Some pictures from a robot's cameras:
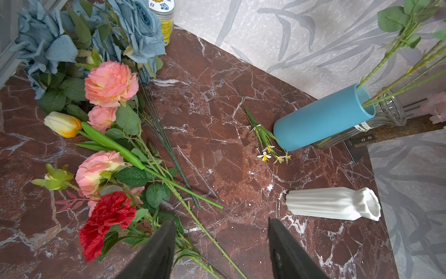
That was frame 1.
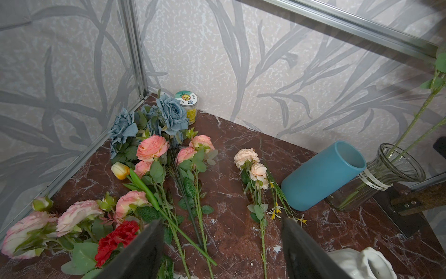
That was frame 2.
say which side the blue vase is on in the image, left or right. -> Right.
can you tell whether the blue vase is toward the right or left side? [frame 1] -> Right.
